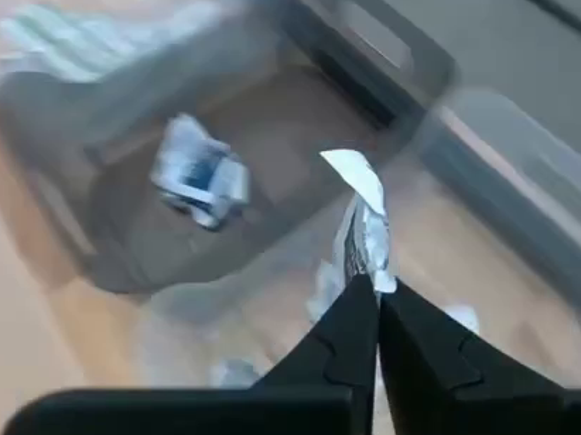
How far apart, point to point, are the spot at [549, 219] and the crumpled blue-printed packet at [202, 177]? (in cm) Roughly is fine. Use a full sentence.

distance from the spot at [549, 219] to the crumpled blue-printed packet at [202, 177] is roughly 19 cm

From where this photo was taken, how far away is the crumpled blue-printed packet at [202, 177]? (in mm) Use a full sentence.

The distance from the camera to the crumpled blue-printed packet at [202, 177] is 277 mm.

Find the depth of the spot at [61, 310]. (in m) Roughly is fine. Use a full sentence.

The depth of the spot at [61, 310] is 0.26 m.

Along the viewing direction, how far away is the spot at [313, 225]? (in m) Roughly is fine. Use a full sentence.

Relative to the camera, the spot at [313, 225] sits at a depth of 0.27 m.

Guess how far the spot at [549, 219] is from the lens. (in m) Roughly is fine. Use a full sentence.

Seen from the camera, the spot at [549, 219] lies at a depth of 0.22 m.

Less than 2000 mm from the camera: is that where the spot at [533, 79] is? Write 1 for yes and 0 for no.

1

